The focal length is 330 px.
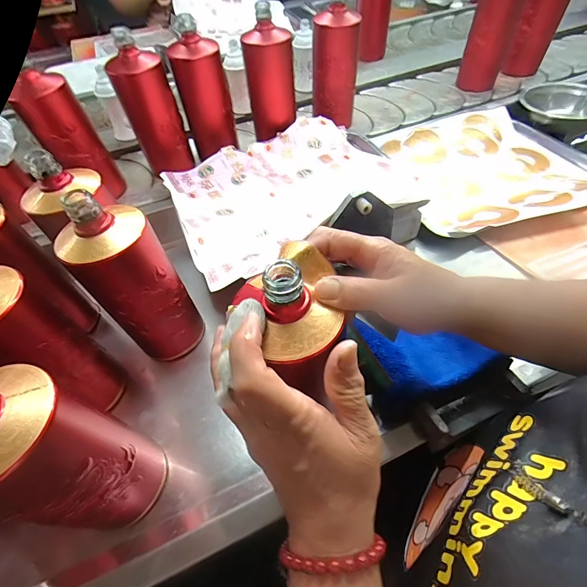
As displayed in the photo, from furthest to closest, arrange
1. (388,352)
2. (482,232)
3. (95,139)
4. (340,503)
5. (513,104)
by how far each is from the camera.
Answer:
(513,104) → (95,139) → (482,232) → (388,352) → (340,503)

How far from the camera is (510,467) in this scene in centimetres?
22.0

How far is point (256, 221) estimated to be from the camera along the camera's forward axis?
49.5 cm

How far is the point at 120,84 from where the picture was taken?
1.693 ft

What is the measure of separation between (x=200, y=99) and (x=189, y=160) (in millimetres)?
104

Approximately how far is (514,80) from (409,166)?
1.438 feet

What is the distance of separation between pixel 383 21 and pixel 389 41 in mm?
159

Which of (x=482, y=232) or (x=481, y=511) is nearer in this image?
(x=481, y=511)

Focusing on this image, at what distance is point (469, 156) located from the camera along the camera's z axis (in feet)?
2.08

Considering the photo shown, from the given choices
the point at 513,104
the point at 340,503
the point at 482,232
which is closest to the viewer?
the point at 340,503

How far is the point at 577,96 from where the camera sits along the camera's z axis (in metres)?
0.68

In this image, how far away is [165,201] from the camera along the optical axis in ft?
1.86

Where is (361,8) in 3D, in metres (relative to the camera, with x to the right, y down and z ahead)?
(0.175, -0.722, 0.865)

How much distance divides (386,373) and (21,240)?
412 mm

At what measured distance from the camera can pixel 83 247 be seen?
0.972 feet

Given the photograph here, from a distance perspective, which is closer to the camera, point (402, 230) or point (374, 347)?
point (374, 347)

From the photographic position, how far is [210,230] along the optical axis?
0.47m

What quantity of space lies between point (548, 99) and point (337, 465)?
0.86m

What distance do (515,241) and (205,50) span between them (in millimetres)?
554

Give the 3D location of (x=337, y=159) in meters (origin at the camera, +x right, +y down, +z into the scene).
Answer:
(0.076, -0.230, 0.583)

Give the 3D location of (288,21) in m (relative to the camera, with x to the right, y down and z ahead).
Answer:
(-0.015, -0.845, 1.067)

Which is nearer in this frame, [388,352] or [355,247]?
[355,247]

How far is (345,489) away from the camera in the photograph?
0.18 meters
